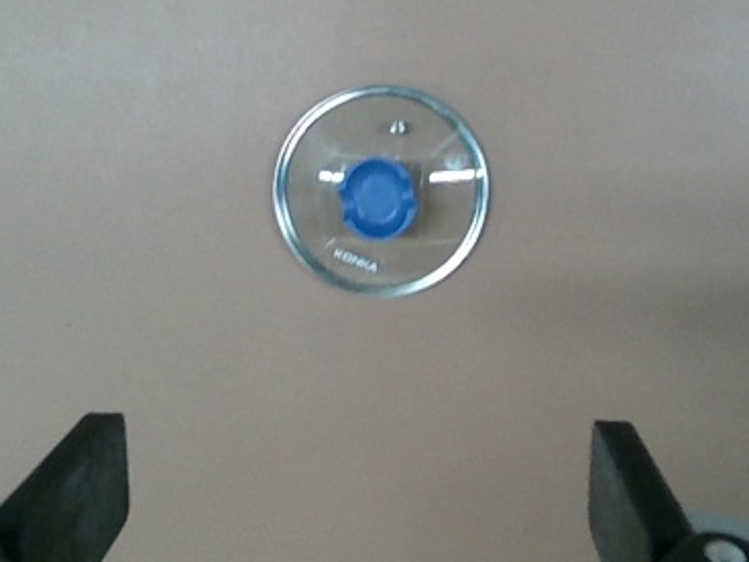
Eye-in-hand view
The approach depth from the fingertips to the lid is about 42.3 cm.
